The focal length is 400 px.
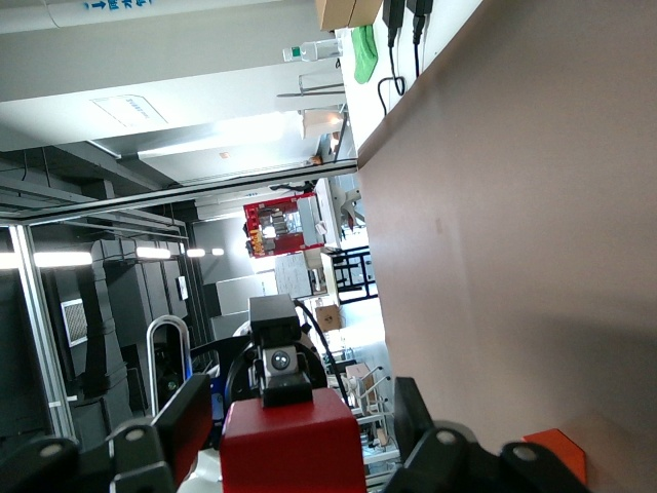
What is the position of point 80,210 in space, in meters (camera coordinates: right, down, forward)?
(-0.863, -0.131, 1.358)

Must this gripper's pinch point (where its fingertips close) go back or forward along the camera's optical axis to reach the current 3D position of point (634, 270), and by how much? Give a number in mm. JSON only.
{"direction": "forward", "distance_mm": 179}

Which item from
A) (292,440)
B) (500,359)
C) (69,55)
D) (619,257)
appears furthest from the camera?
(69,55)

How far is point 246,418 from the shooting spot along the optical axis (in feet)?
0.535

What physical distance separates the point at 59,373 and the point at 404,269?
1196mm

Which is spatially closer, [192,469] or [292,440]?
[292,440]

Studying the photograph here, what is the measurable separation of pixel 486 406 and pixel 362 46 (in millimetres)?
859

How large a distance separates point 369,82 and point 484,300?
2.334ft

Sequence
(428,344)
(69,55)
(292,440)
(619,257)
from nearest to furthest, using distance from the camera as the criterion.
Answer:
1. (292,440)
2. (619,257)
3. (428,344)
4. (69,55)

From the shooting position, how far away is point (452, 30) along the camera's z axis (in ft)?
1.909

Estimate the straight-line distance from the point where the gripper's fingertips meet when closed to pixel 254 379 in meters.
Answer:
0.105

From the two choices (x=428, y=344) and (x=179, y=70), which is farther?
(x=179, y=70)

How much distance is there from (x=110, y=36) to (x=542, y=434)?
2.995 meters

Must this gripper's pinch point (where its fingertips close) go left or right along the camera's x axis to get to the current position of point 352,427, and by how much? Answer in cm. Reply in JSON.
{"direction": "right", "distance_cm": 1.9}

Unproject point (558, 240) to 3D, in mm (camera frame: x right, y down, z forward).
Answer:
(250, -8, 433)

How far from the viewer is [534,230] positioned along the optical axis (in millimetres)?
474

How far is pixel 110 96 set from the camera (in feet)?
8.457

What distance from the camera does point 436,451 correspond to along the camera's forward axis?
10.5 centimetres

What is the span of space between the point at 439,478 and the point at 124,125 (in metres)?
3.513

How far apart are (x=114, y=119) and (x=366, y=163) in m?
2.484

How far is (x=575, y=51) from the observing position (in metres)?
0.365

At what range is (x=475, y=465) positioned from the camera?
0.345 ft

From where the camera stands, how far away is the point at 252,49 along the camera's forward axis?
2.527 metres

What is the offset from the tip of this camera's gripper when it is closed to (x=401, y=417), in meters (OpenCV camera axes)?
(0.035, -0.002, -0.030)

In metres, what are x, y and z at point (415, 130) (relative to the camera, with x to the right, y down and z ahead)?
(0.170, -0.237, 0.802)

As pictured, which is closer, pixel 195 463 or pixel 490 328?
pixel 195 463

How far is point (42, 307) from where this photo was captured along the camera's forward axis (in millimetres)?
1305
